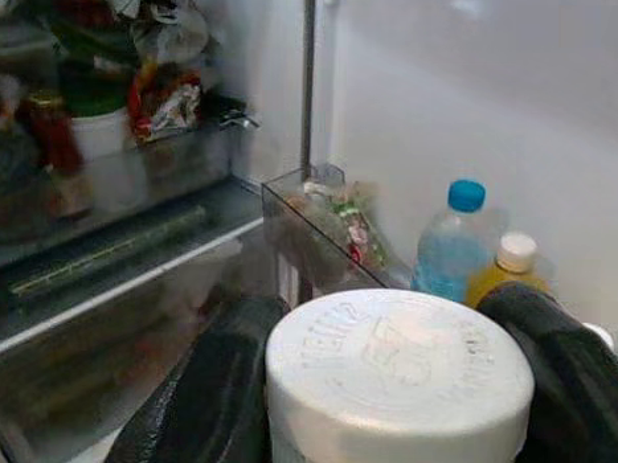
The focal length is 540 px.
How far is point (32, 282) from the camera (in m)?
0.667
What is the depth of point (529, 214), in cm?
49.1
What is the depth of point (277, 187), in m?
0.676
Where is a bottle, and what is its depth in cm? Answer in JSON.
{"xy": [450, 250], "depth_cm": 45.4}
